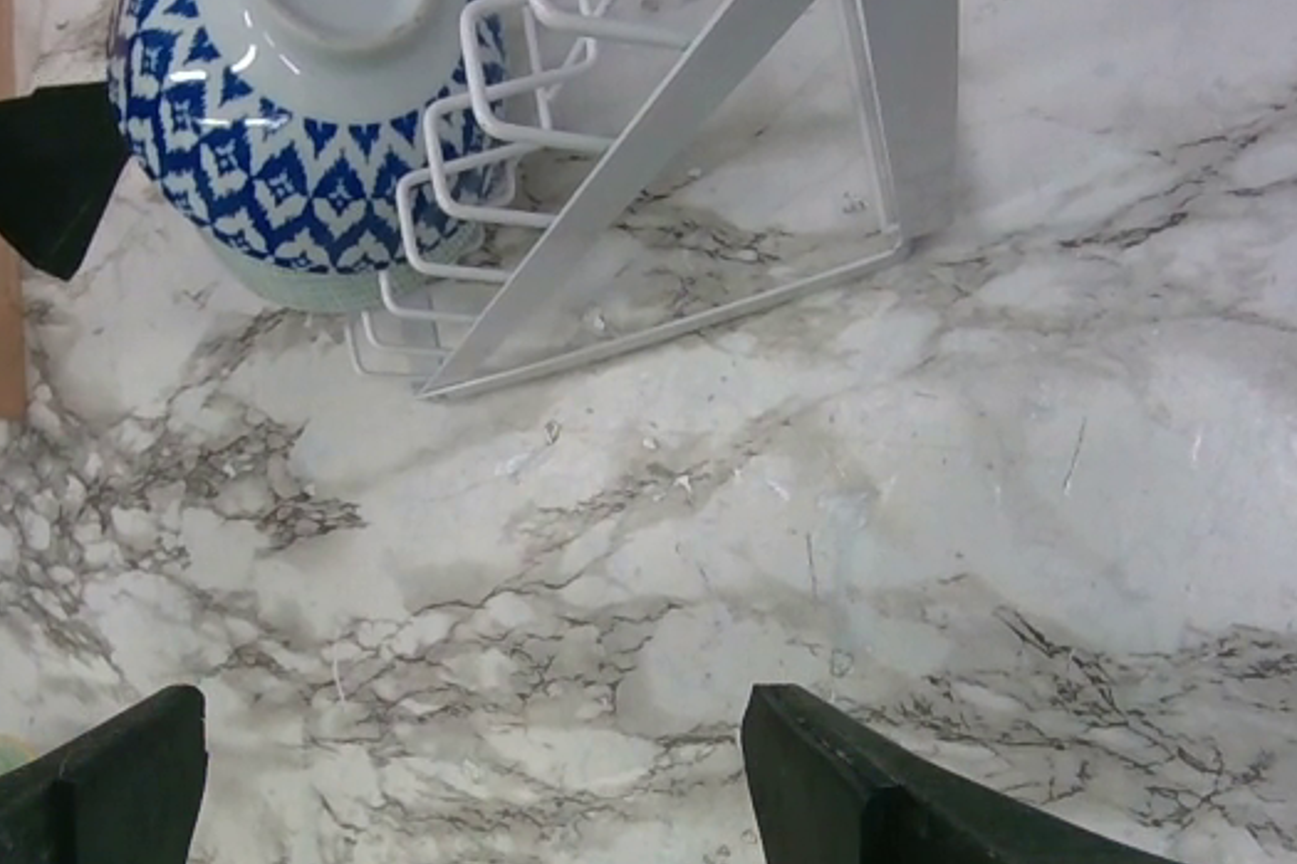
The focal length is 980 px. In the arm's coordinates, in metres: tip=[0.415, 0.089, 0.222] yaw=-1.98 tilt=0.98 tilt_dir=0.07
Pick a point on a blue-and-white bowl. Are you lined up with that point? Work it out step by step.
Blue-and-white bowl: pixel (271, 97)
Spot straight below the gripper: (843, 606)
Offset right in the image: about -0.085 m
Offset up in the image: about 0.125 m
Image right, in the arm's axes = (cos(yaw), sin(yaw)) = (cos(-1.98), sin(-1.98)) = (-0.398, -0.917)
Image up, in the arm's axes = (-sin(yaw), cos(yaw)) = (0.917, -0.398)
Move = offset right * image right + offset up * image up = -0.085 * (-0.398, -0.917) + 0.125 * (0.917, -0.398) = (0.148, 0.028) m
Goal = tip + move = (0.415, 0.089) + (0.148, 0.028) = (0.563, 0.117) m
Distance to move = sqrt(0.148^2 + 0.028^2) = 0.151 m
Lined up (within 0.02 m)? 0.151 >= 0.02, so no
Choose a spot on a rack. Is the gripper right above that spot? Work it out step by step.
Rack: pixel (441, 315)
Spot straight below the gripper: (843, 606)
Offset right in the image: about -0.127 m
Offset up in the image: about 0.101 m
Image right, in the arm's axes = (cos(yaw), sin(yaw)) = (cos(-1.98), sin(-1.98)) = (-0.398, -0.917)
Image up, in the arm's axes = (-sin(yaw), cos(yaw)) = (0.917, -0.398)
Move = offset right * image right + offset up * image up = -0.127 * (-0.398, -0.917) + 0.101 * (0.917, -0.398) = (0.143, 0.076) m
Goal = tip + move = (0.415, 0.089) + (0.143, 0.076) = (0.558, 0.165) m
Distance to move = sqrt(0.143^2 + 0.076^2) = 0.162 m
Lined up (within 0.02 m)? 0.162 >= 0.02, so no
